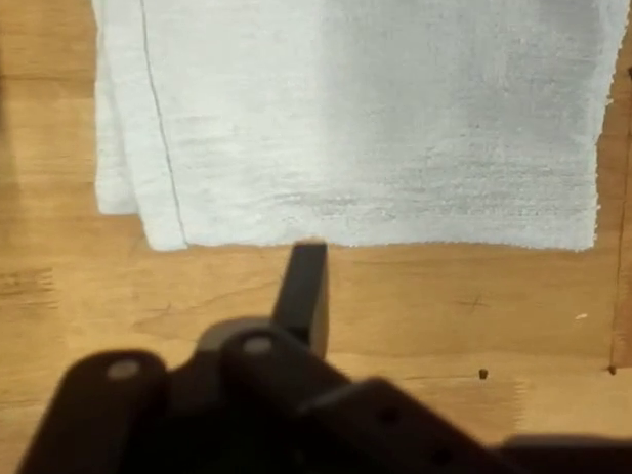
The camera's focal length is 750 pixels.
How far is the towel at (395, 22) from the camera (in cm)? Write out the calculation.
Physical span ≈ 20.2 cm
Edge pixels: (95, 22), (626, 22)
Span in pixels = 626 - 95 = 531 px
Depth = focal length * physical span / span in pixels = 750 * 20.2 / 531 = 28.5 cm
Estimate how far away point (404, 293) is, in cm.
35.5
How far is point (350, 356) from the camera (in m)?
0.367
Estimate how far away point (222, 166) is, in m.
0.299
